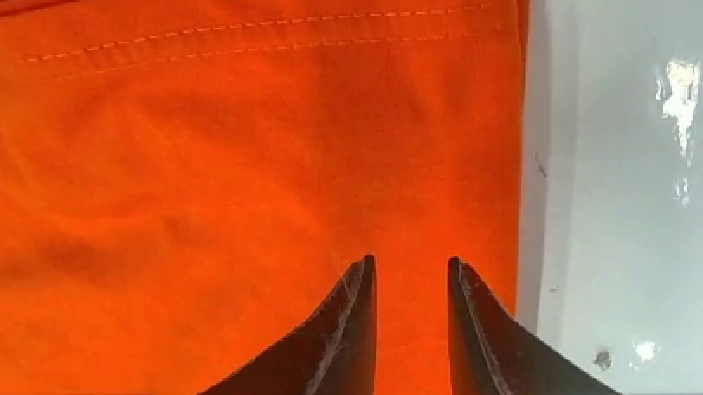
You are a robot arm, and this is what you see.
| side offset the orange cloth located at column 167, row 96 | 62 mm to the left |
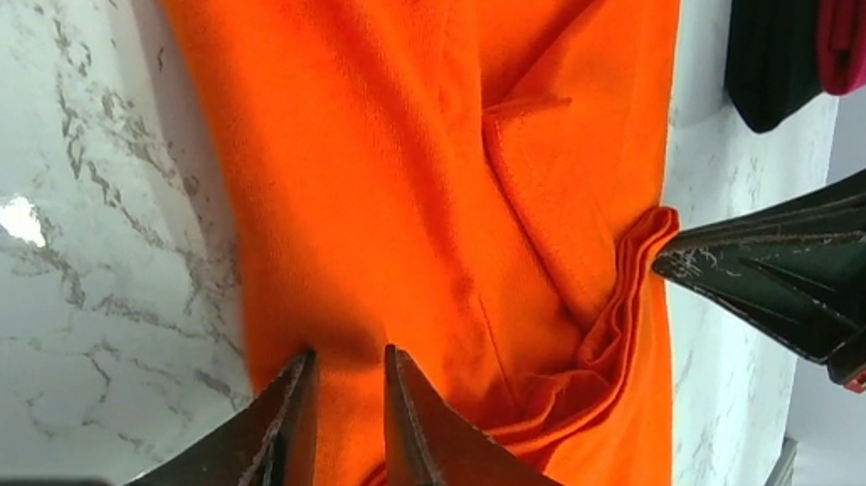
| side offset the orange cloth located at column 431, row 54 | 20 mm to the right |
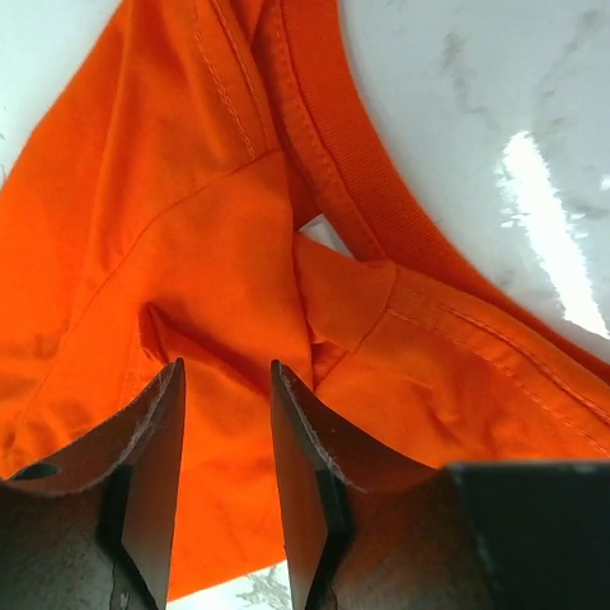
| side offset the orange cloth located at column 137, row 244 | 34 mm to the left |
